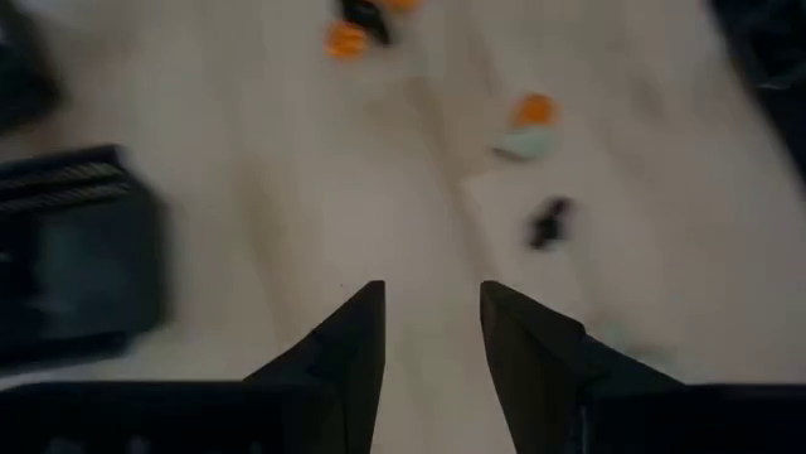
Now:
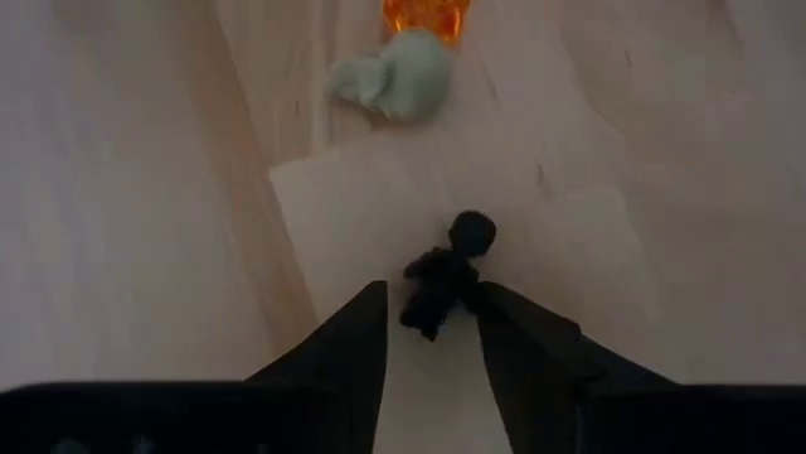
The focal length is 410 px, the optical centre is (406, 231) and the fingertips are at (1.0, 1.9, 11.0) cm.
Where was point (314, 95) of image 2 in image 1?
[484, 148]
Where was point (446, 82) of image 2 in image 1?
[546, 143]
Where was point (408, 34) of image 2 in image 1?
[530, 123]
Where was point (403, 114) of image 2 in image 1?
[526, 157]
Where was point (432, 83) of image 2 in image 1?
[542, 144]
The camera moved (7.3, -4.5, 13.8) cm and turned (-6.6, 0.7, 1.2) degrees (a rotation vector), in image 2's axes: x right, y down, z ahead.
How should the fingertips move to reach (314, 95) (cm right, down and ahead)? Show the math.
Match in image 1: (484, 148)
Lens distortion: small
Corrected for the turn = (484, 148) rotated by (6.6, -0.7, -1.2) degrees = (479, 96)
Parallax in x = 479 − 314 = 165 px
Pixels from centre = 479 − 406 = 73 px
Depth = (focal length × move right − pixels from centre × move ahead) ÷ parallax = (410 × 7.3 − 73 × 13.8) ÷ 165 = (2993 − 1007.4) ÷ 165 = 1985.6 ÷ 165 = 12.0 cm
Right of the camera = (x − centre x) × depth ÷ focal length = (314 − 406) × 12.0 ÷ 410 = -2.7 cm
Down from the camera = (y − centre y) × depth ÷ focal length = (95 − 231) × 12.0 ÷ 410 = -4.0 cm
From the fingertips = (right, down, depth) − fingertips = (-2.7, -4.0, 12.0) − (1.0, 1.9, 11.0) = (-3.7, -5.9, 1.0) cm
Between the fingers? no
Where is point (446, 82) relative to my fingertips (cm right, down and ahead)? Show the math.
Match in image 1: (546, 143)
Lens distortion: small
Corrected for the turn = (546, 143) rotated by (6.6, -0.7, -1.2) degrees = (542, 90)
Parallax in x = 542 − 446 = 96 px
Pixels from centre = 542 − 406 = 136 px
Depth = (focal length × move right − pixels from centre × move ahead) ÷ parallax = (410 × 7.3 − 136 × 13.8) ÷ 96 = (2993 − 1876.8) ÷ 96 = 1116.2 ÷ 96 = 11.6 cm
Right of the camera = (x − centre x) × depth ÷ focal length = (446 − 406) × 11.6 ÷ 410 = 1.1 cm
Down from the camera = (y − centre y) × depth ÷ focal length = (82 − 231) × 11.6 ÷ 410 = -4.2 cm
From the fingertips = (right, down, depth) − fingertips = (1.1, -4.2, 11.6) − (1.0, 1.9, 11.0) = (0.1, -6.1, 0.6) cm
Between the fingers? no
